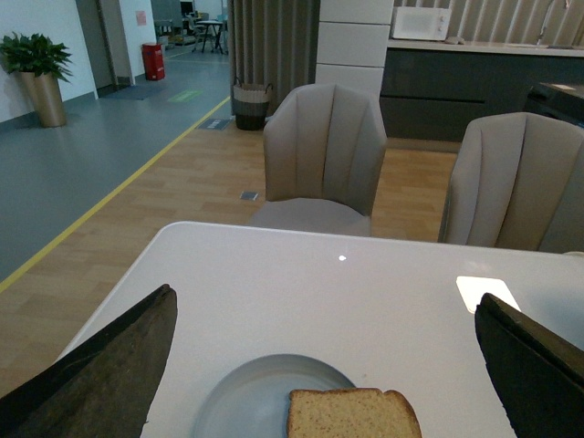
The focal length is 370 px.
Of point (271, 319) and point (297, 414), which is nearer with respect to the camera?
point (297, 414)

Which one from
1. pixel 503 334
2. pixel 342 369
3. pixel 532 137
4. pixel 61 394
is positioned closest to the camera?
pixel 61 394

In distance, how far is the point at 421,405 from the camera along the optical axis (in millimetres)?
433

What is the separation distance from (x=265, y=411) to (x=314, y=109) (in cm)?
93.3

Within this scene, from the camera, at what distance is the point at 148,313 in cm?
8.4

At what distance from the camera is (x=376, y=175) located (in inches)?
44.59

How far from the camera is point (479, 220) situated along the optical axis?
101.5cm

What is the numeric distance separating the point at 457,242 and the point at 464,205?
0.108 meters

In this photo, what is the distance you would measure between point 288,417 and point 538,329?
0.376 metres

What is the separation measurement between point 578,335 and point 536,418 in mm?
612

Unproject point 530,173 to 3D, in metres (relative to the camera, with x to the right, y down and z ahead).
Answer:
(0.653, -0.138, 0.987)

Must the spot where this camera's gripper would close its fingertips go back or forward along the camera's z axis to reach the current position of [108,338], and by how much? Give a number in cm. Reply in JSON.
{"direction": "back", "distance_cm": 2.7}

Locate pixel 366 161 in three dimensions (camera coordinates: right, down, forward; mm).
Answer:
(232, -196, 1133)

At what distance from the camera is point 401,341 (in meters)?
0.523

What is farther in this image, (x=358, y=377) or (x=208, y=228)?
(x=208, y=228)

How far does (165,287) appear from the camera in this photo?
9.7 cm

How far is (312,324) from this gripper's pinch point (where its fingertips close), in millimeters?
469

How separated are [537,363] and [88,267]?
200.3cm

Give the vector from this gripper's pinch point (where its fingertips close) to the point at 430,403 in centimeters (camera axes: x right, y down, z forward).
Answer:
(15.8, 19.5, 33.3)

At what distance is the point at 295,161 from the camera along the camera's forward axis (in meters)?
1.218

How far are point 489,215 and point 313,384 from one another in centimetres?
79.7

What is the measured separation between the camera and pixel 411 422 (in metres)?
0.386

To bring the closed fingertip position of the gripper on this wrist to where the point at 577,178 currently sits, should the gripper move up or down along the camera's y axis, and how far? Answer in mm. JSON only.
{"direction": "up", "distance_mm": 143}

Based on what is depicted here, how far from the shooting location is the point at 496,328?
0.089 meters

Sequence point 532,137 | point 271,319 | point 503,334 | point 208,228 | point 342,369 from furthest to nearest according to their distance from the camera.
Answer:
1. point 532,137
2. point 208,228
3. point 271,319
4. point 342,369
5. point 503,334

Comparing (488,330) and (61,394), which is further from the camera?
(488,330)

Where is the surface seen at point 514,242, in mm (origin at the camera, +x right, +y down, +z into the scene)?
(648, 53, 1052)
